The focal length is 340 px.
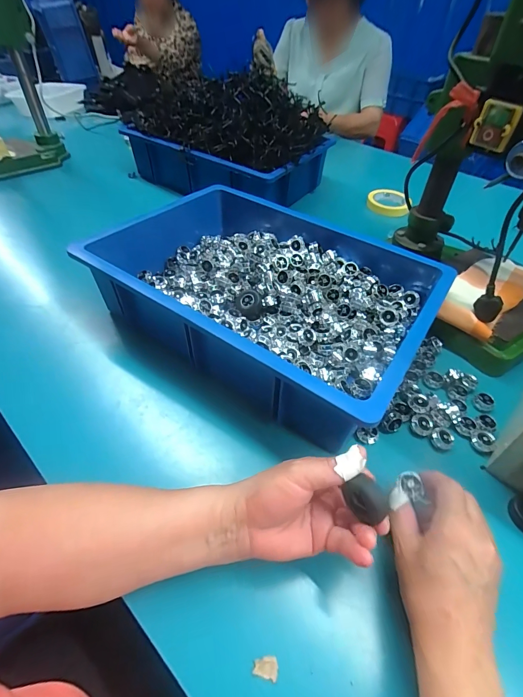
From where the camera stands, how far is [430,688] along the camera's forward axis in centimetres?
22.7

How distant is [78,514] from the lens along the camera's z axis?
284 millimetres

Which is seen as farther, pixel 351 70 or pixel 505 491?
pixel 351 70

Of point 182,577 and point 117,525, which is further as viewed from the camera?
point 182,577

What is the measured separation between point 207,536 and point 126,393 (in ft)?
5.290

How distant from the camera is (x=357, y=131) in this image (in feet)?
4.445

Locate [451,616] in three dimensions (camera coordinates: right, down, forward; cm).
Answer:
(13.1, 18.3, 23.9)

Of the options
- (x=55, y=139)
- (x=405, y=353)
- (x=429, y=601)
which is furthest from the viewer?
(x=55, y=139)

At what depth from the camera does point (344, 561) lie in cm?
32.5

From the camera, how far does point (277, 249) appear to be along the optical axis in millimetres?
555

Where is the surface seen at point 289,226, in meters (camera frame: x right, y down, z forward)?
(0.052, -0.221, 0.604)

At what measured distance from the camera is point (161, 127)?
2.934ft

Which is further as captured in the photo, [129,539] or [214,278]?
[214,278]

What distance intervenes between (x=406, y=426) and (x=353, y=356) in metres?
0.108

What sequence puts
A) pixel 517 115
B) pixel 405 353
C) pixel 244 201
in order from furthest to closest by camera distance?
pixel 244 201
pixel 517 115
pixel 405 353

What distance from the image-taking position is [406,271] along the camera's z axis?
1.721ft

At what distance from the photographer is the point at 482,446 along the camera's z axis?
1.311 feet

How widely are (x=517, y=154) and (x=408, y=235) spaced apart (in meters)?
0.221

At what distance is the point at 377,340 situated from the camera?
452 millimetres

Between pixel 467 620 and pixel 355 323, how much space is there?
0.343m

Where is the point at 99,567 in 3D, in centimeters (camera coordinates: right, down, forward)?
(-12.1, 16.3, 26.9)

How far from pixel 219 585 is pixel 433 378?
14.06 inches

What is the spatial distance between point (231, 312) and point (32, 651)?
1.620 feet
